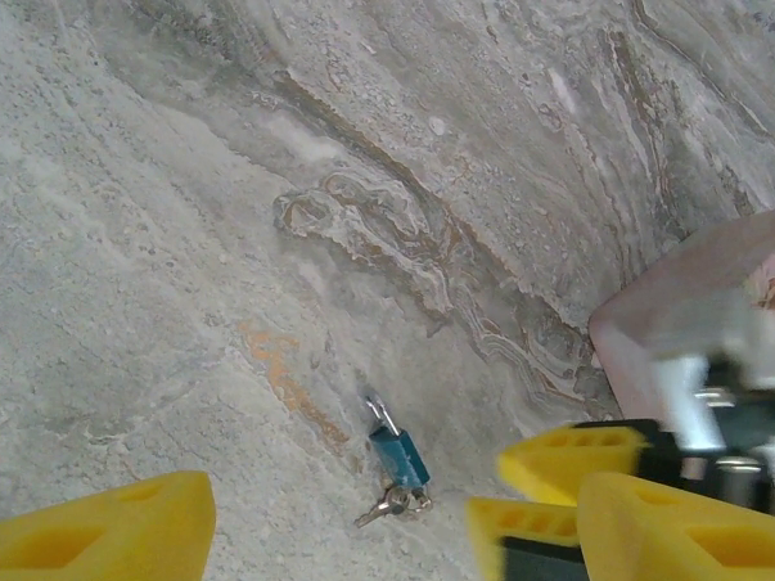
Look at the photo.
**The small teal padlock at [400, 454], left or right of the fingertips, and how much in cm? Number only. Use signs: + is right.**
+0.3

**Robot self-check: advance 20 centimetres in gripper direction; still short of the small teal padlock at [400, 454]?**
nope

